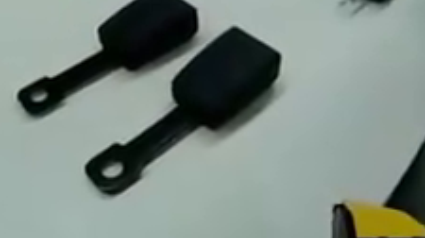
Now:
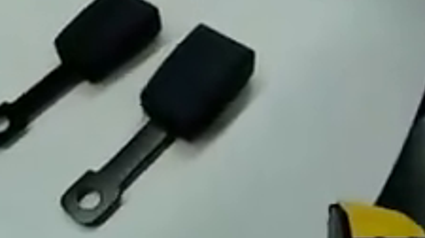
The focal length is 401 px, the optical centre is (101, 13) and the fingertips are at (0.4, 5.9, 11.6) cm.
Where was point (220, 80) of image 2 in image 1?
[246, 78]
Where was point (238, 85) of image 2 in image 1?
[263, 85]
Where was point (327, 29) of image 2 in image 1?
[353, 49]
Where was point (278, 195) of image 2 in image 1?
[290, 185]
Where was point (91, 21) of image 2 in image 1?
[133, 15]
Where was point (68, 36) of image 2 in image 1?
[111, 26]
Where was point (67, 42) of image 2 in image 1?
[109, 31]
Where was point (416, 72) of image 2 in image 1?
out of view
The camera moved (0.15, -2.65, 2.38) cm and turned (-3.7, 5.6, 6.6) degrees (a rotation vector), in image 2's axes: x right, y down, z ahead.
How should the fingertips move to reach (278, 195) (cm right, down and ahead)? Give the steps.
Same point in image 1: (290, 185)
Lens distortion: significant, but it mostly cancels in the depth
With the camera's turn undone = (290, 185) rotated by (3.7, -5.6, -6.6) degrees = (256, 130)
Shift in y = 130 − 195 = -65 px
Pixels from centre = 130 − 13 = 117 px
Depth = (focal length × move down − pixels from centre × move ahead) / shift = (401 × (-2.65) − 117 × 2.38) / (-65) = (-1062.65 − 278.46) / (-65) = -1341.11 / (-65) = 20.6 cm
Right of the camera ≈ 10.6 cm
Down from the camera ≈ 10.9 cm
From the fingertips = (right, down, depth) − fingertips = (10.6, 10.9, 20.6) − (0.4, 5.9, 11.6) = (10.2, 5.0, 9.0) cm
Between the fingers? no
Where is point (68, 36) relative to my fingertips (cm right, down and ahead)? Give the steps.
Same point in image 1: (111, 26)
Lens distortion: small
With the camera's turn undone = (111, 26) rotated by (3.7, -5.6, -6.6) degrees = (72, 1)
Shift in y = 1 − 36 = -35 px
Pixels from centre = 1 − 13 = -12 px
Depth = (focal length × move down − pixels from centre × move ahead) / shift = (401 × (-2.65) − (-12) × 2.38) / (-35) = (-1062.65 − (-28.56)) / (-35) = -1034.09 / (-35) = 29.5 cm
Right of the camera = (x − centre x) × depth / focal length = (68 − 101) × 29.5 / 401 = -2.4 cm
Down from the camera = (y − centre y) × depth / focal length = (36 − 13) × 29.5 / 401 = 1.7 cm
From the fingertips = (right, down, depth) − fingertips = (-2.4, 1.7, 29.5) − (0.4, 5.9, 11.6) = (-2.8, -4.2, 17.9) cm
Between the fingers? no
